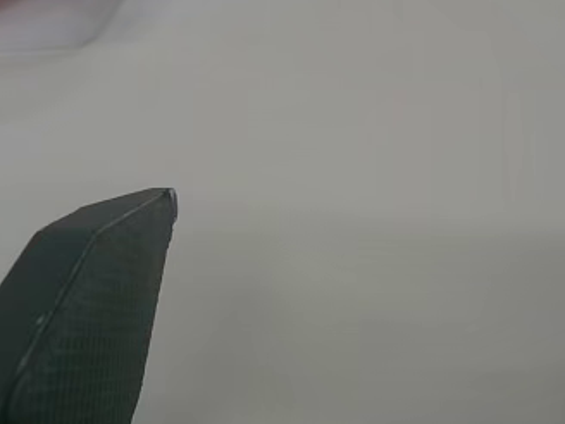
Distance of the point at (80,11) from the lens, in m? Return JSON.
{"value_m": 0.209}

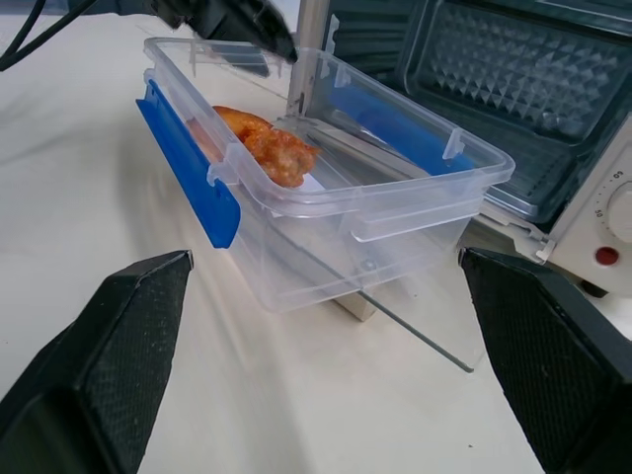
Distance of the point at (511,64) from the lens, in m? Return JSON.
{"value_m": 0.419}

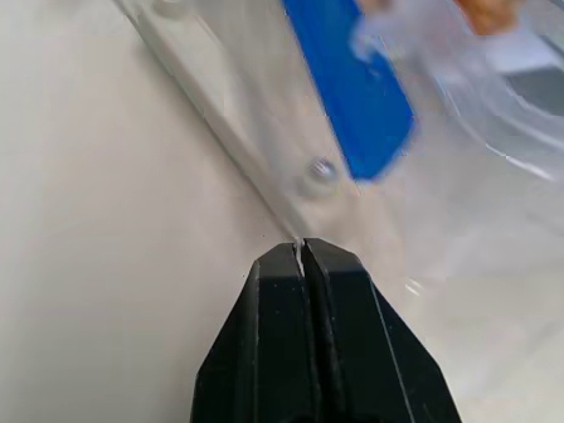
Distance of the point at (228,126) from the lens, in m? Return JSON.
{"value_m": 0.171}

